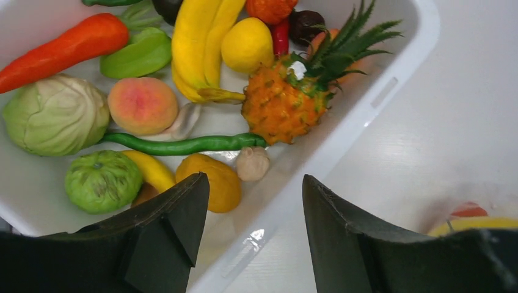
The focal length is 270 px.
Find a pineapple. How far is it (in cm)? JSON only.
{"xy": [286, 99], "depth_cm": 28.3}
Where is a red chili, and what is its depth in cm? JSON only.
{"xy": [281, 28], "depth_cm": 35.8}
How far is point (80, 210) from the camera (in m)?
0.277
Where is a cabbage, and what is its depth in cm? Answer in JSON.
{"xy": [56, 112], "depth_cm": 27.0}
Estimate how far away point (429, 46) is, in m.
0.261
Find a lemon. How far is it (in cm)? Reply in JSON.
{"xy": [247, 45], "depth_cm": 31.4}
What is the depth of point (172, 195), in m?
0.107
